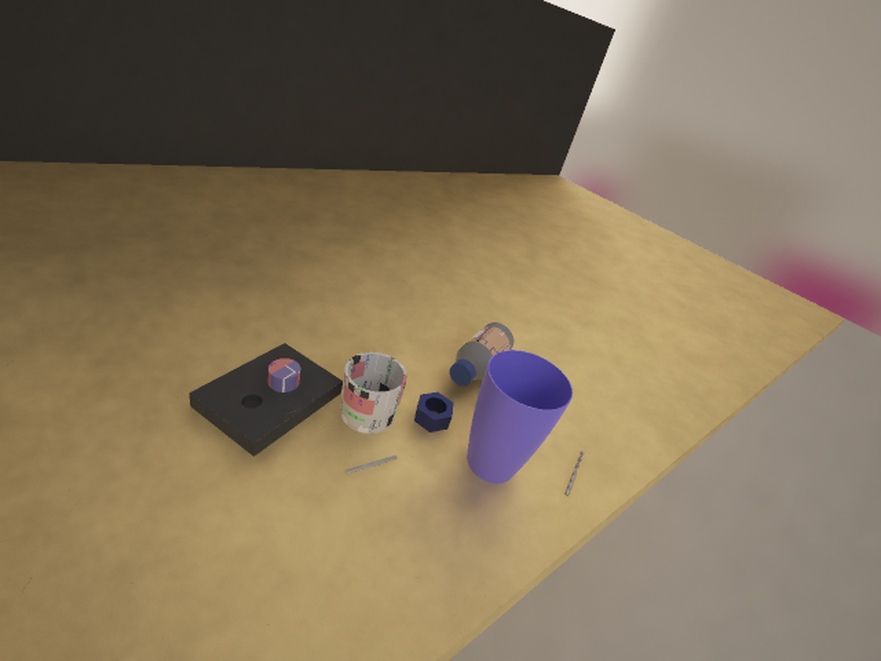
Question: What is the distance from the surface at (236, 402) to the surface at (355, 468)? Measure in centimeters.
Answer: 13.2 cm

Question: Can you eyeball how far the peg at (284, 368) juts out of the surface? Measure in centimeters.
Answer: 1.9 cm

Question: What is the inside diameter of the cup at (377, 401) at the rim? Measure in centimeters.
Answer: 5.7 cm

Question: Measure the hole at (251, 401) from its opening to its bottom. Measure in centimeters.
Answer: 0.8 cm

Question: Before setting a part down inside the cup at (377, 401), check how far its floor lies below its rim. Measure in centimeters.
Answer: 5.4 cm

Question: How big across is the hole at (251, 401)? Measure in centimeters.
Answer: 1.9 cm

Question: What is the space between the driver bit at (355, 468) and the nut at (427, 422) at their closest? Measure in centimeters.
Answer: 5.2 cm

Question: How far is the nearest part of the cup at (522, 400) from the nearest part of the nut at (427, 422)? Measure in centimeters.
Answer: 2.8 cm

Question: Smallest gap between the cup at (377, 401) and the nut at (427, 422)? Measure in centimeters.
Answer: 2.1 cm

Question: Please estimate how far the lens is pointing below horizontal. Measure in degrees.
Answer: 34 degrees

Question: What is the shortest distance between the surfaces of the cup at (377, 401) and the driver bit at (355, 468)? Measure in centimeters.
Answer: 3.4 cm

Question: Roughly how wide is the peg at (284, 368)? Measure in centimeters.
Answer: 3.1 cm

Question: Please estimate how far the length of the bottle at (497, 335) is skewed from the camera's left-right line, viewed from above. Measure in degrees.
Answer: 58 degrees

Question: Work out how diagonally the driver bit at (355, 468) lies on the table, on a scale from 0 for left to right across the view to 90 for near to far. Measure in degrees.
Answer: 30 degrees

